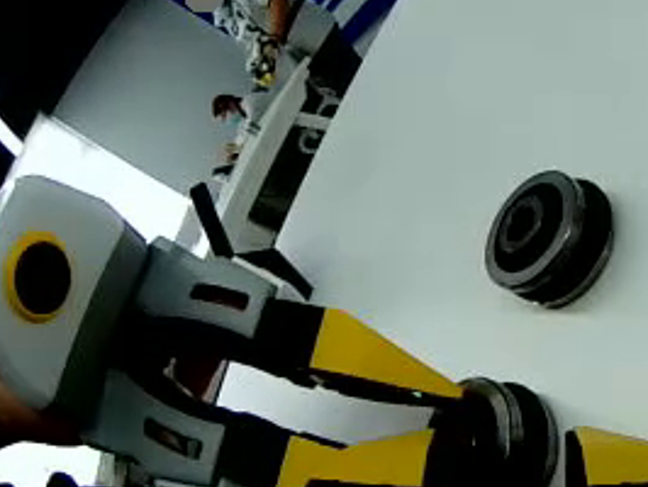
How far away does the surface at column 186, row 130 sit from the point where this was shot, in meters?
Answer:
4.051 m
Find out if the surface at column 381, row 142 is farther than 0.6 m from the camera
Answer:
no
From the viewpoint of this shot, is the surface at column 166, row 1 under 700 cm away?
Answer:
yes
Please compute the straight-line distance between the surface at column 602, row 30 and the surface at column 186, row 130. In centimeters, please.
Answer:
413.9 cm
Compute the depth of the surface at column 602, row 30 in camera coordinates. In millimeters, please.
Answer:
189 mm
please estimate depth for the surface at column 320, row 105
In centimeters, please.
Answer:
219.2 cm
